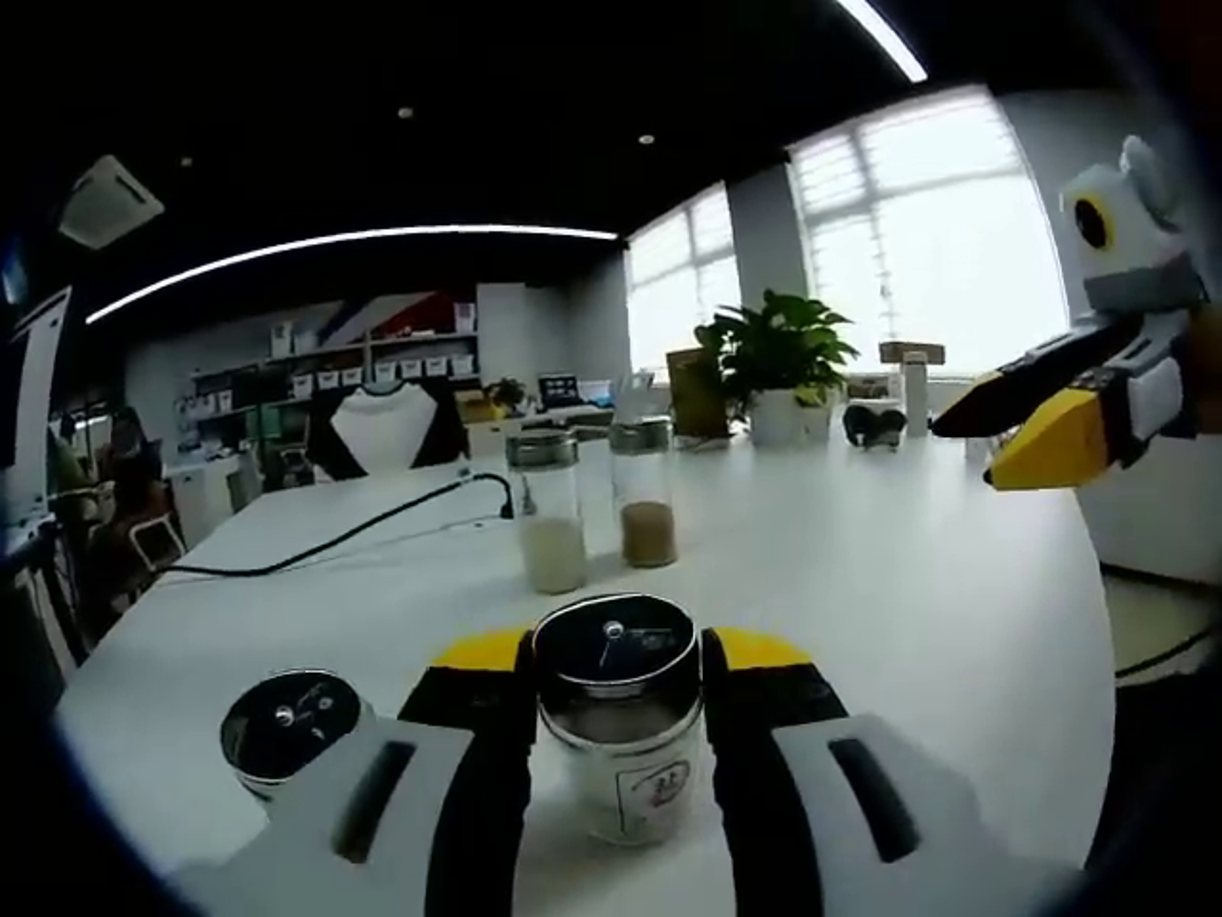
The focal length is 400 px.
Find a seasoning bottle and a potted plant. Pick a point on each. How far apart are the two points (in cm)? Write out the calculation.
Seasoning bottle: pixel (541, 457), depth ≈ 27.6 cm
Potted plant: pixel (783, 354), depth ≈ 83.3 cm
Offset in the image plane ≈ 47.4 cm
Depth offset = 83.3 - 27.6 = 55.7 cm
Straight-line distance = √(offset in the image plane² + depth offset²) = √(47.4² + 55.7²) = 73.1 cm
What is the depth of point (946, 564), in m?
0.243
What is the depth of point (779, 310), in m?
0.846
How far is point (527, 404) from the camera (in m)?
3.296
